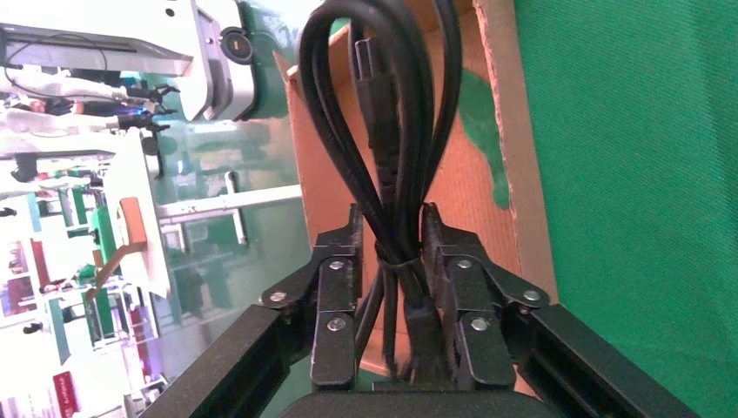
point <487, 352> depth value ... 3.4 inches
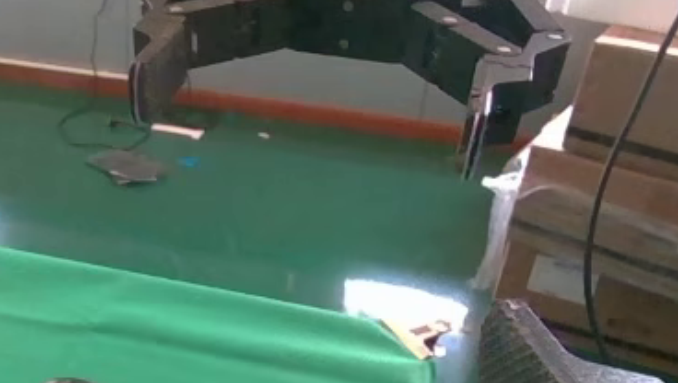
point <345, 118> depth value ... 137.9 inches
